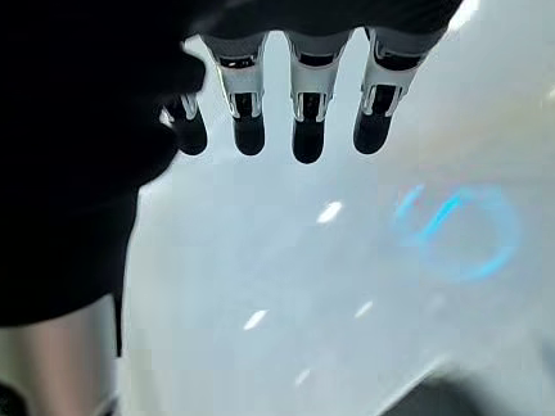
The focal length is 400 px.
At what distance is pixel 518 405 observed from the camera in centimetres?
14.6

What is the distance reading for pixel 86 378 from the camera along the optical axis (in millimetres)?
61

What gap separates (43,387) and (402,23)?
97 millimetres

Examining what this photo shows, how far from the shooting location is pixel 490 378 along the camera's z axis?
0.511 feet

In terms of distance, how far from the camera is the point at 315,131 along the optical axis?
0.582ft

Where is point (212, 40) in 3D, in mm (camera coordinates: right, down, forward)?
(-17, -43, 109)

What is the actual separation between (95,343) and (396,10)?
85 millimetres

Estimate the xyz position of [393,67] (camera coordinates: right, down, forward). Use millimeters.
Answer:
(37, -44, 133)

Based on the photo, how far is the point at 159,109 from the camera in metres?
0.057

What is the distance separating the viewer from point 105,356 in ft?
0.209

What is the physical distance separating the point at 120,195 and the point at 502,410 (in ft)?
0.537

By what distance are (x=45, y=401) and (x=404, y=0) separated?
0.313 feet

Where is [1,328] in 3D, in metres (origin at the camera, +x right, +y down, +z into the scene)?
(-0.035, 0.015, 0.050)

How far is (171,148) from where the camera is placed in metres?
0.062

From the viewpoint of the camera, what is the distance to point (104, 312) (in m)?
0.060

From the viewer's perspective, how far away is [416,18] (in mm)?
91
